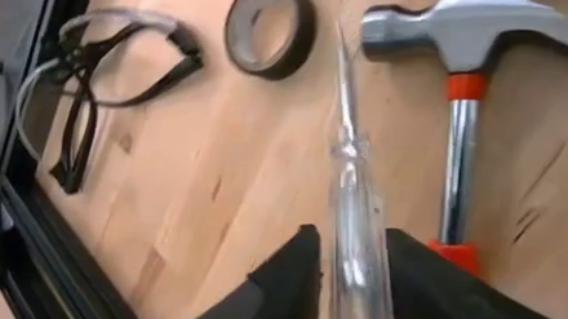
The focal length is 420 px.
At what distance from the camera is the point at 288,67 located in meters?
0.19

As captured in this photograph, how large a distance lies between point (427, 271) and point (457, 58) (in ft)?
0.28

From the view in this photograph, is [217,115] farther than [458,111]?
Yes

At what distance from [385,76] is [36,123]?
0.26 metres

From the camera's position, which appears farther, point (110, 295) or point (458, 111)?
point (110, 295)

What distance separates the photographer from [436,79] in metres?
0.15

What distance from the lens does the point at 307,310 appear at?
8.2cm

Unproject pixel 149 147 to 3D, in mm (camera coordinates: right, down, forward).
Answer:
(-79, -7, 250)

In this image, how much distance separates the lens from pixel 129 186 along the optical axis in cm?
26.0

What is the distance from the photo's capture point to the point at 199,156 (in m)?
0.23

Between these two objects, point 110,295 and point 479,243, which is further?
point 110,295

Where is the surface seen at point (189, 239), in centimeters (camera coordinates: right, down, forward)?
(-5.1, 4.4, 22.9)

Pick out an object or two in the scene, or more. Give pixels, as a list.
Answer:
- clear screwdriver (349, 217)

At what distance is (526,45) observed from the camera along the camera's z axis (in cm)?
13.5

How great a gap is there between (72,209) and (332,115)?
212mm

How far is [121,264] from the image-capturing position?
10.38 inches

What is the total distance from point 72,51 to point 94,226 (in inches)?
4.39

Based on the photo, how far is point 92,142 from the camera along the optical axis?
0.925 feet
